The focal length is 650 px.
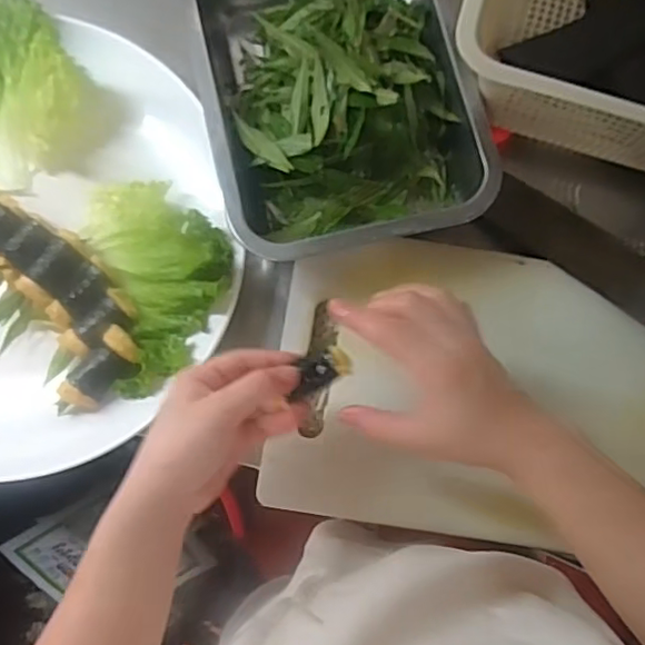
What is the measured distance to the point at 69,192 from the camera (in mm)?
542

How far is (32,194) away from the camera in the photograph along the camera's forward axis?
53.3 centimetres

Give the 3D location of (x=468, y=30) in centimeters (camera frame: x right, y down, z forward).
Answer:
(9.3, -17.8, 44.9)

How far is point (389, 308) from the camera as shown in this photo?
15.32 inches

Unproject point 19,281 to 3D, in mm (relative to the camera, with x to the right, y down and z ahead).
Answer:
(-216, -23, 487)

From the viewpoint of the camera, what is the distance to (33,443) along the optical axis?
46.4 centimetres

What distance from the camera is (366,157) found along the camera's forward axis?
0.509 metres

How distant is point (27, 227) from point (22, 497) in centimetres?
59.5

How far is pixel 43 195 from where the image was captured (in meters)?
0.536

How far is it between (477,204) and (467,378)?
143 millimetres

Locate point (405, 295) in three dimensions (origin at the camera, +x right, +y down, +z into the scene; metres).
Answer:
(0.049, -0.012, 0.392)

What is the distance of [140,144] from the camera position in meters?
0.534

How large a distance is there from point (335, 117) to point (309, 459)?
0.243 meters

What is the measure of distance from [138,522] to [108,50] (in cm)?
36.5

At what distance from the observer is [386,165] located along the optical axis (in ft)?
1.715

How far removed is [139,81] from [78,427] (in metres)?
0.266

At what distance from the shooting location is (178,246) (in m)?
0.494
